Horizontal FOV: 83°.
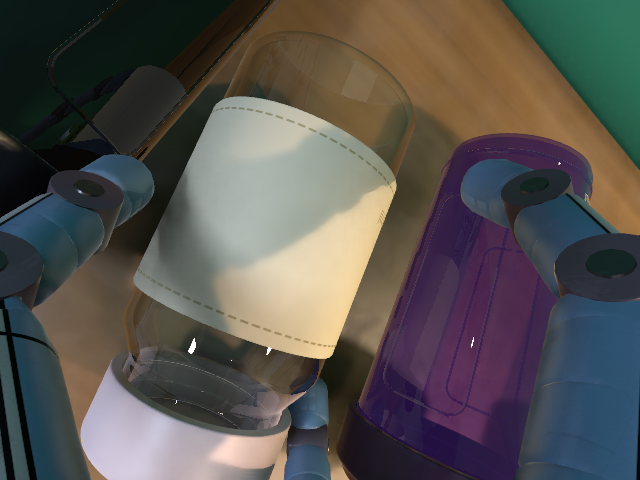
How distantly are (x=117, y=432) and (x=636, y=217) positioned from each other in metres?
0.359

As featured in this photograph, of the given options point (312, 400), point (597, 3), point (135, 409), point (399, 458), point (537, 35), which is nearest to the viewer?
point (135, 409)

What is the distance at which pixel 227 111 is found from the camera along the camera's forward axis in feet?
0.407

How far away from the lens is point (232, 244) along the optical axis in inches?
4.31

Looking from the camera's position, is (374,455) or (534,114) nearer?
(374,455)

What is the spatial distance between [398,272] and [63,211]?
0.172 m

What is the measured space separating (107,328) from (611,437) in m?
0.182

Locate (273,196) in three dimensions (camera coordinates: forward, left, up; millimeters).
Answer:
(112, 14, 13)

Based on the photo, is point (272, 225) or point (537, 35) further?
point (537, 35)

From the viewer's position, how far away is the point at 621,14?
0.693ft

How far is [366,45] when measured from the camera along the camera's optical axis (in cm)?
21.0

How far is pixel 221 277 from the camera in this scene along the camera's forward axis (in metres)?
0.108

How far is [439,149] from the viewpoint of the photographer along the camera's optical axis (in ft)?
0.738

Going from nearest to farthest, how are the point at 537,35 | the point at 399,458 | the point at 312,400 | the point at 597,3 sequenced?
the point at 399,458 → the point at 312,400 → the point at 597,3 → the point at 537,35

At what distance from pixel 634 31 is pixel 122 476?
1.073 feet

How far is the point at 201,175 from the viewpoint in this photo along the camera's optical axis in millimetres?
120

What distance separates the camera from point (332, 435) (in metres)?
0.202

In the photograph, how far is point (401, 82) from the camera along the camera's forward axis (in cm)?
21.7

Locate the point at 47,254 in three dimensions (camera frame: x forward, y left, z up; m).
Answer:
(0.072, 0.054, -0.003)

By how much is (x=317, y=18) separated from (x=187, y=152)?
0.104 m

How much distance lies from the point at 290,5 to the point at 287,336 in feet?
0.580

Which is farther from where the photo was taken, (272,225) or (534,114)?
(534,114)

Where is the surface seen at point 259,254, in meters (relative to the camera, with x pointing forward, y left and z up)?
(0.109, 0.018, -0.004)
